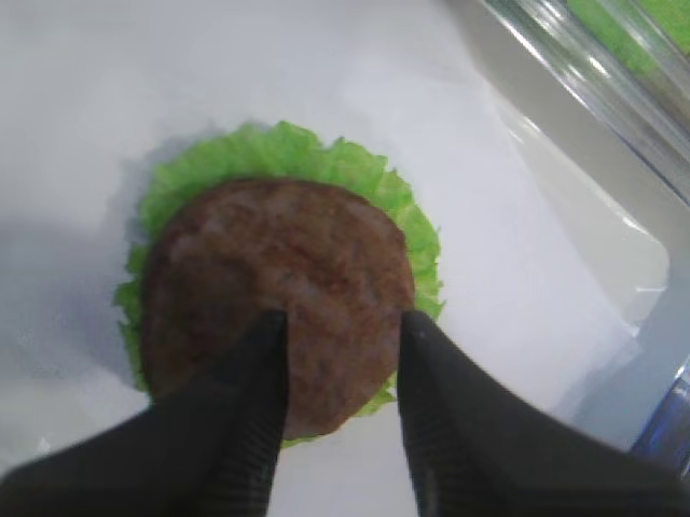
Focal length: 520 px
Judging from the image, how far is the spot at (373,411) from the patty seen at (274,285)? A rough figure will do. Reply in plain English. It comes to 8cm.
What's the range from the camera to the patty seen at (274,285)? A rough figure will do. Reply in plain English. Its depth is about 16cm.
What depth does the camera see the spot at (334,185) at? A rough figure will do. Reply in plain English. The camera is 19cm from the spot at (334,185).
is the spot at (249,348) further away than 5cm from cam yes
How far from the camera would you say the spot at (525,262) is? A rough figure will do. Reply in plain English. Its depth is about 24cm.
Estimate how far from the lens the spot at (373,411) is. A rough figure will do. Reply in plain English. Maybe 21cm.
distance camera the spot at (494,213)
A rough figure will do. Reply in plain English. About 23cm from the camera.
